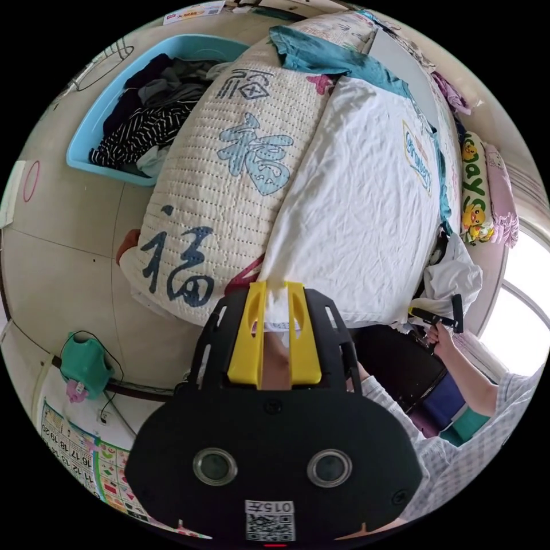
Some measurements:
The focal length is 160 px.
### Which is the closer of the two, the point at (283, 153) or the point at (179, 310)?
I'd say the point at (283, 153).

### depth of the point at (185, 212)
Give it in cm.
Roughly 13.5 cm.

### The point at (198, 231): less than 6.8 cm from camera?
no

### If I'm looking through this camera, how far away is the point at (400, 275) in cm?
The depth is 32.6 cm.

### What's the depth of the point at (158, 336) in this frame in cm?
The camera is 64.6 cm from the point at (158, 336).

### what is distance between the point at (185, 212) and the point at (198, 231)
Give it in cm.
Somewhere around 2.4 cm.

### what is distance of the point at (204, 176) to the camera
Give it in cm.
Estimated at 12.8 cm.

